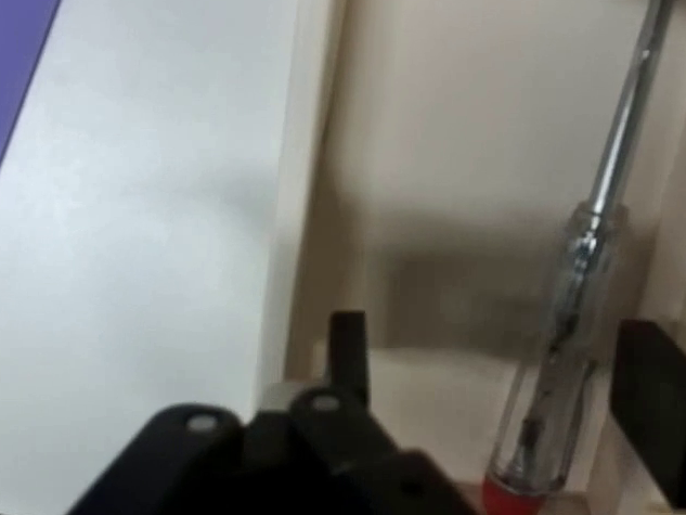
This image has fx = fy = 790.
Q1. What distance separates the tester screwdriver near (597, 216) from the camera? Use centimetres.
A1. Approx. 18.7 centimeters

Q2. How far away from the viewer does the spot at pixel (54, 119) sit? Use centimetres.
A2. Approx. 17.9 centimeters

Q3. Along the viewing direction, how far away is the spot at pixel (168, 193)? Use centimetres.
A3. Approx. 18.4 centimeters

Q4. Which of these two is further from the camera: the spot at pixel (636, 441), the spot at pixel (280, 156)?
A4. The spot at pixel (280, 156)

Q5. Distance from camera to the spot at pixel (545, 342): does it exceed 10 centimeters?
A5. Yes

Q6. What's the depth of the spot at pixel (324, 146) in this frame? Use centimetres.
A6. Approx. 18.1 centimeters

